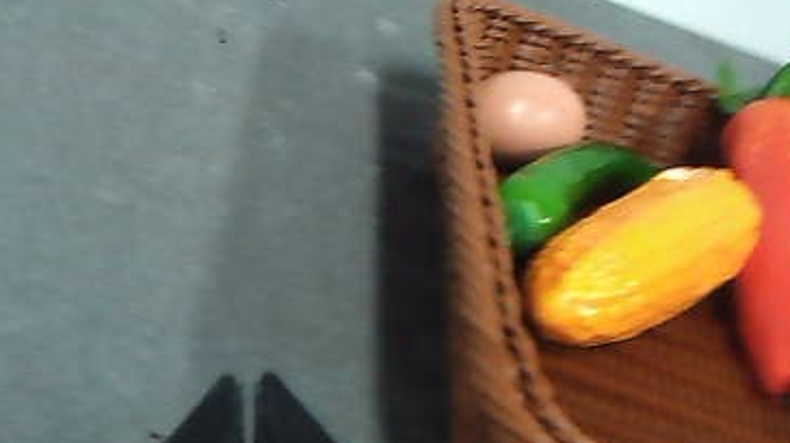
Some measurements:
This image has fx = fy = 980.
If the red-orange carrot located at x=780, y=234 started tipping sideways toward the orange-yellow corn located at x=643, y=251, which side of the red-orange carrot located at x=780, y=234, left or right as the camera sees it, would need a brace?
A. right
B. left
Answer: B
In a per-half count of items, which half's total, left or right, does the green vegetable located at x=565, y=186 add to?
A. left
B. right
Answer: B
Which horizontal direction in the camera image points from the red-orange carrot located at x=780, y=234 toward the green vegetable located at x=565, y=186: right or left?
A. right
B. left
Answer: B
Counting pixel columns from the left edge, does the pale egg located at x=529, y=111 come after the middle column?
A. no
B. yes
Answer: B
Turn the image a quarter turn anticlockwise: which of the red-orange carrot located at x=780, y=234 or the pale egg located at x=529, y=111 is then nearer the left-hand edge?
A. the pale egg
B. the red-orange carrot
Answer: A
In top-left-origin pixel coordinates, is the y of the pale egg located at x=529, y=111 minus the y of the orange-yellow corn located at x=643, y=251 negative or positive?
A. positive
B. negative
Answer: B
